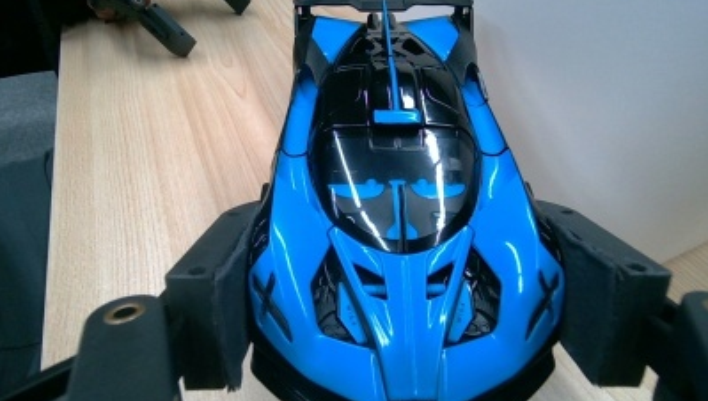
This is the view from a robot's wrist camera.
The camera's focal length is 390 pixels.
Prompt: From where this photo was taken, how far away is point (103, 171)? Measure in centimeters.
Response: Around 23.4 centimeters.

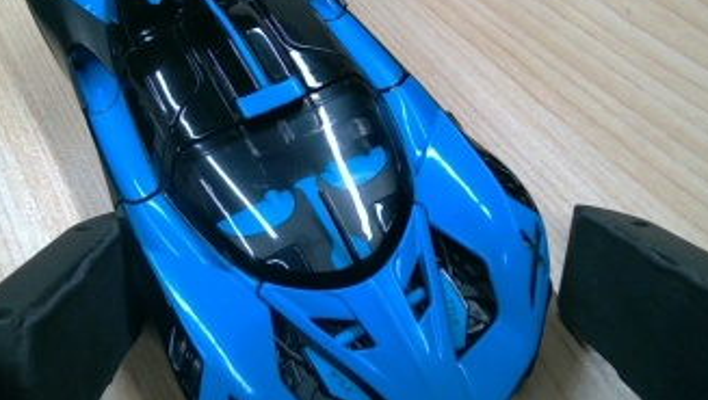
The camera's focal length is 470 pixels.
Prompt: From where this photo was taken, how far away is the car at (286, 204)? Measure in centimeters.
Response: Around 7.3 centimeters.

